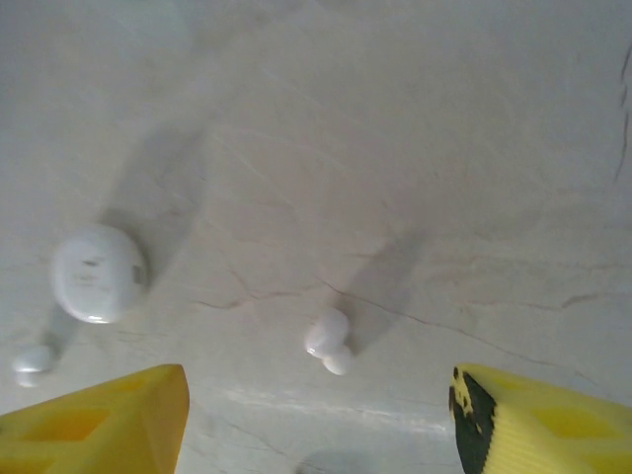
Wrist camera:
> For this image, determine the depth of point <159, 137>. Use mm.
193 mm
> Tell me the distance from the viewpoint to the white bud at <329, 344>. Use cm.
16.6 cm
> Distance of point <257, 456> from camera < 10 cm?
no
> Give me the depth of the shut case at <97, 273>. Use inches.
7.2 in
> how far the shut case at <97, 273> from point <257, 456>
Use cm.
11.6 cm
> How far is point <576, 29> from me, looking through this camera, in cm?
13.3 cm
